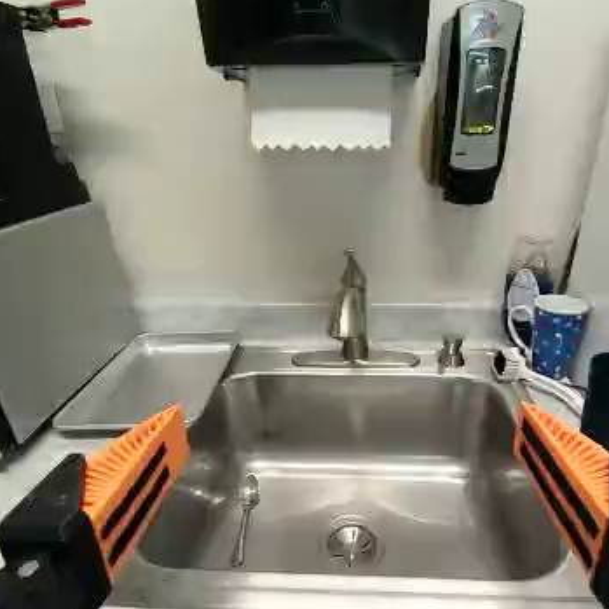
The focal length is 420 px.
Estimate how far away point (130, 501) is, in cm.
13.7
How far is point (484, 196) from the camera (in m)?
0.728
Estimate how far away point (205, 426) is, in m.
0.717
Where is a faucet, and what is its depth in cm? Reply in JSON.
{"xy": [355, 311], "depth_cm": 63.5}
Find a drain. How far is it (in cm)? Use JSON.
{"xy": [355, 541], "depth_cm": 73.6}
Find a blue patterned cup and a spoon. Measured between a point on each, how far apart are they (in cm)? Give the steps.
Blue patterned cup: pixel (561, 335), depth ≈ 73.3 cm
Spoon: pixel (245, 524), depth ≈ 74.3 cm
Gap across the image ≈ 65.5 cm
Depth gap = 74.3 - 73.3 = 1.0 cm
Straight-line distance = sqrt(gap across the image^2 + depth gap^2) = sqrt(65.5^2 + 1.0^2) = 65.5 cm
